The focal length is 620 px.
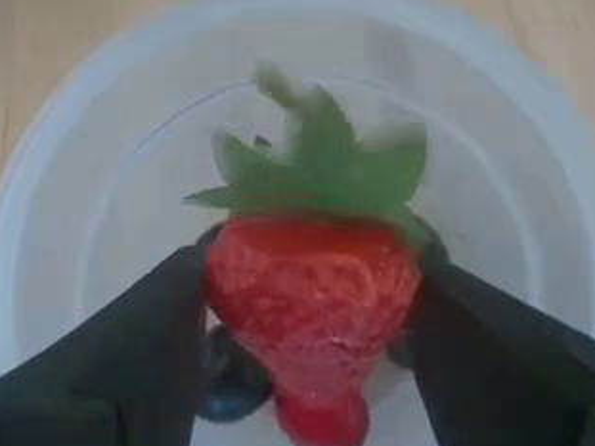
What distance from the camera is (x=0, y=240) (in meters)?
0.114

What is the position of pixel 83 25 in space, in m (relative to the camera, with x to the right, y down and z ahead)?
(-0.090, -0.082, 0.249)

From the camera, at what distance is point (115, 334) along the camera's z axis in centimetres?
7.3

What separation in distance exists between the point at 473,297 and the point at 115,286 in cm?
8.4

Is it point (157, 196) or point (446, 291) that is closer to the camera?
point (446, 291)

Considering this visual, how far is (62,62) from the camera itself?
0.244 metres

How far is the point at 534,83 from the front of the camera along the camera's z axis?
11.1cm

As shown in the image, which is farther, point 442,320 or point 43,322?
point 43,322

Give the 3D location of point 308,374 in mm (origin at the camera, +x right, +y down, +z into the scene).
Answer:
(2, 24, 103)

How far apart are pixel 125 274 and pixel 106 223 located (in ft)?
0.045

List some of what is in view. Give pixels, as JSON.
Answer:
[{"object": "dark berry", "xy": [234, 397]}]

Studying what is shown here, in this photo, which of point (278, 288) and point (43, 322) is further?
point (43, 322)

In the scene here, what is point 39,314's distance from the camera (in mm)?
114

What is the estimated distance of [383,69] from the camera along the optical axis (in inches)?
5.30

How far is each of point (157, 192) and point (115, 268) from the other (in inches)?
0.93

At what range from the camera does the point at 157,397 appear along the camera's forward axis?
8.0cm

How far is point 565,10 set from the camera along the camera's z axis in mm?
210
